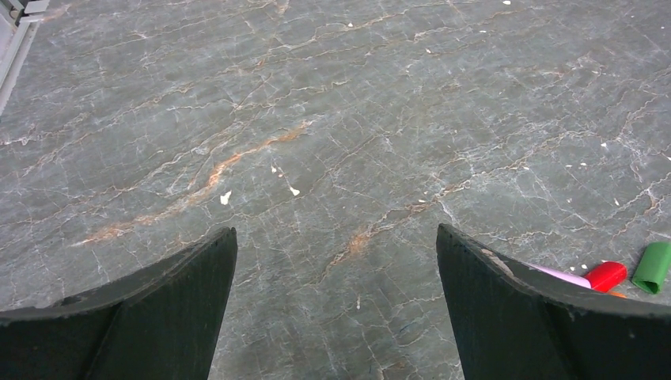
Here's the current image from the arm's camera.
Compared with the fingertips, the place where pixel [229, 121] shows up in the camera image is higher.
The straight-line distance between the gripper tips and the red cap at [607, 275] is 16 centimetres.
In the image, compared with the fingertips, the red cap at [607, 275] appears lower.
